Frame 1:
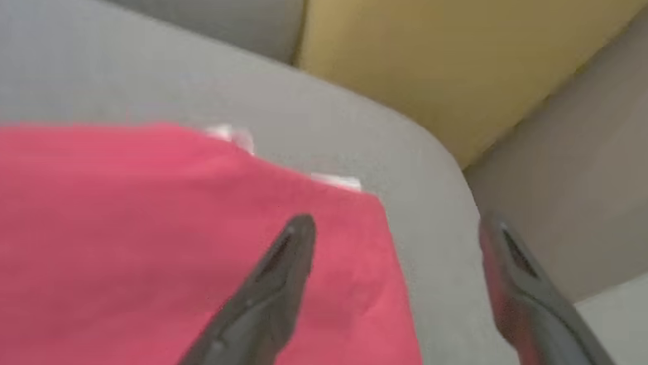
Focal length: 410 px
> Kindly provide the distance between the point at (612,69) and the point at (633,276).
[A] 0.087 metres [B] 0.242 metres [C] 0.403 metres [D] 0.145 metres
[B] 0.242 metres
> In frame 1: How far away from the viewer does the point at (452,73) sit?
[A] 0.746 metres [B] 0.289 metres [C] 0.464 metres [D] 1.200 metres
[C] 0.464 metres
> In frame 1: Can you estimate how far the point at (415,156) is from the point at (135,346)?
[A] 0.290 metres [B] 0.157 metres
[A] 0.290 metres
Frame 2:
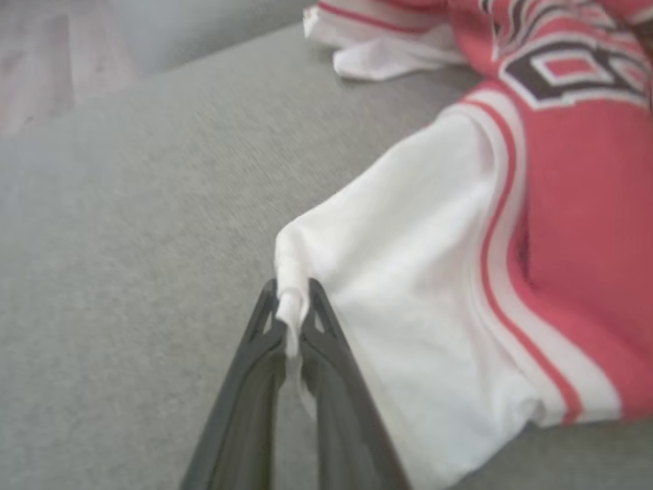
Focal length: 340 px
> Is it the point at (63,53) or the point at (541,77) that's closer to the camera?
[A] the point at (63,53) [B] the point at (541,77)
[B] the point at (541,77)
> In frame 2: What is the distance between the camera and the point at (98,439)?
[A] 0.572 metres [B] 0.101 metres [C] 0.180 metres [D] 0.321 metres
[B] 0.101 metres
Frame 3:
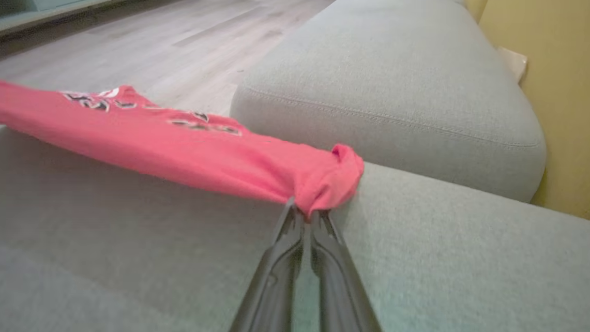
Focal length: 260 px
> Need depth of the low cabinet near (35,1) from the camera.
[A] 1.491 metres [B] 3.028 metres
[A] 1.491 metres
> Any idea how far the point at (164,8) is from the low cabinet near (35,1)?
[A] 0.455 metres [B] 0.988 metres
[B] 0.988 metres
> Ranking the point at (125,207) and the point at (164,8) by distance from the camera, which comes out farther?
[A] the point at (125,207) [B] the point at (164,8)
[B] the point at (164,8)
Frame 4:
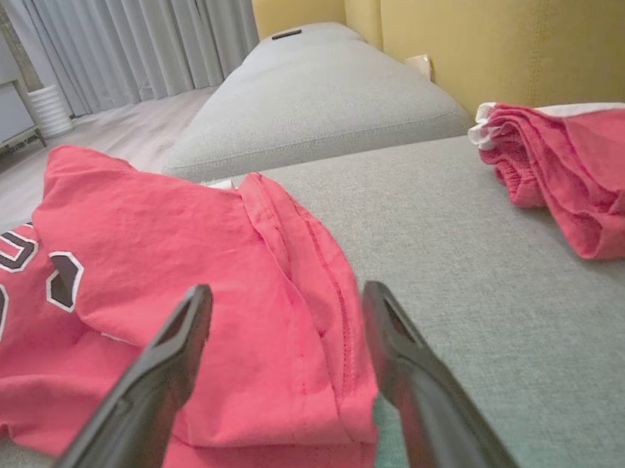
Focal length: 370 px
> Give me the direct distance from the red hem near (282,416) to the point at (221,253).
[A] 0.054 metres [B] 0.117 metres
[B] 0.117 metres
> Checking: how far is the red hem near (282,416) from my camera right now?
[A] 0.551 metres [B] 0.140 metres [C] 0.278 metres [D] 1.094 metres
[B] 0.140 metres
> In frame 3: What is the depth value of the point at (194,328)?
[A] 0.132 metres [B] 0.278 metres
[A] 0.132 metres
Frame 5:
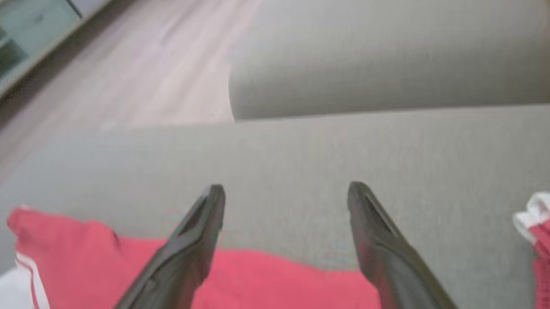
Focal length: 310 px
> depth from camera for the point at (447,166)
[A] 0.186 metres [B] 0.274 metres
[B] 0.274 metres
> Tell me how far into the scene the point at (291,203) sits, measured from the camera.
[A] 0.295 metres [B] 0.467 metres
[A] 0.295 metres
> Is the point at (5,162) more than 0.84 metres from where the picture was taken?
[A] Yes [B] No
[A] Yes
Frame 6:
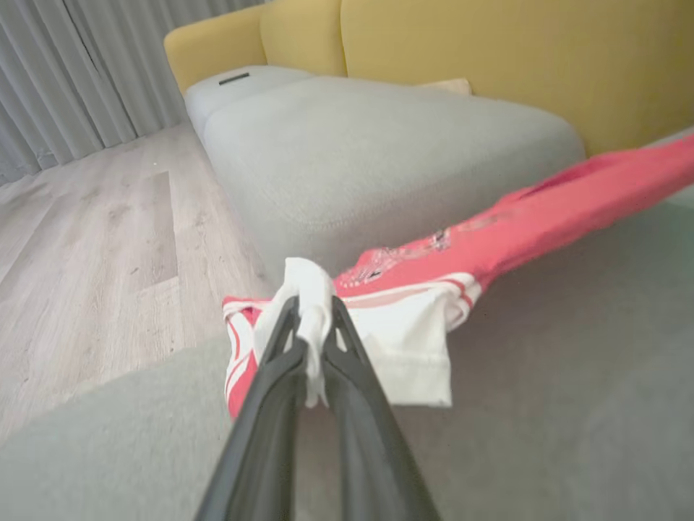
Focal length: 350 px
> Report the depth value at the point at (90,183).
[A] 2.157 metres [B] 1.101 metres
[A] 2.157 metres
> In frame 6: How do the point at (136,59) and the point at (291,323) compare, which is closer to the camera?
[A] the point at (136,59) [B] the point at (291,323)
[B] the point at (291,323)
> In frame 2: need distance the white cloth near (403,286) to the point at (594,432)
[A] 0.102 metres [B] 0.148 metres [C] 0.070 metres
[C] 0.070 metres
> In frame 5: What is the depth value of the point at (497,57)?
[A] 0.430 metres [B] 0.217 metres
[A] 0.430 metres
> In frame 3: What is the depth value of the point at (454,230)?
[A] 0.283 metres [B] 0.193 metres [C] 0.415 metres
[B] 0.193 metres
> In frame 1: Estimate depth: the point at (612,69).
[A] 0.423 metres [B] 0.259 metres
[A] 0.423 metres
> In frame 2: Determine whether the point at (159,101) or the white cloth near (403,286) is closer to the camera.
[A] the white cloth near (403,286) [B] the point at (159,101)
[A] the white cloth near (403,286)
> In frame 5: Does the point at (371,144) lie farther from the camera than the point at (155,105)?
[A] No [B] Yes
[A] No
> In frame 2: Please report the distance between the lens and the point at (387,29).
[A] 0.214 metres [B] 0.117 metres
[A] 0.214 metres
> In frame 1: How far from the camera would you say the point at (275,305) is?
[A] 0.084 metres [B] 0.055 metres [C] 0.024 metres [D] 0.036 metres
[A] 0.084 metres
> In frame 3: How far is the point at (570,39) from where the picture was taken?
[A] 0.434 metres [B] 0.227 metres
[A] 0.434 metres
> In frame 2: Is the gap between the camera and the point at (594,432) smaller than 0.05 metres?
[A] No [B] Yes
[A] No
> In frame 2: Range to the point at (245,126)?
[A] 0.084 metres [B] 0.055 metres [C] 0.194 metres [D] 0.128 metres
[C] 0.194 metres
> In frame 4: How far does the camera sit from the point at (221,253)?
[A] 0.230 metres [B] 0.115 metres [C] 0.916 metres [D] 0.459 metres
[A] 0.230 metres
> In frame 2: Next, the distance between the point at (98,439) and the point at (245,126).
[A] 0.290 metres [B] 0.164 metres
[B] 0.164 metres
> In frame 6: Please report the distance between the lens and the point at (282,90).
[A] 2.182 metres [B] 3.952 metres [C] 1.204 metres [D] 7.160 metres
[C] 1.204 metres
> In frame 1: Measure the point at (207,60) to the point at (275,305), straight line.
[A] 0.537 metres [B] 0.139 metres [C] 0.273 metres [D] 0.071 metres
[C] 0.273 metres
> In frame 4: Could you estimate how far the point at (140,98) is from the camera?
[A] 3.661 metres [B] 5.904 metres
[A] 3.661 metres
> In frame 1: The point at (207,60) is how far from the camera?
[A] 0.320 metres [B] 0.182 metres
[A] 0.320 metres
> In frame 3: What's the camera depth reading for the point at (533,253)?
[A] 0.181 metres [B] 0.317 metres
[A] 0.181 metres
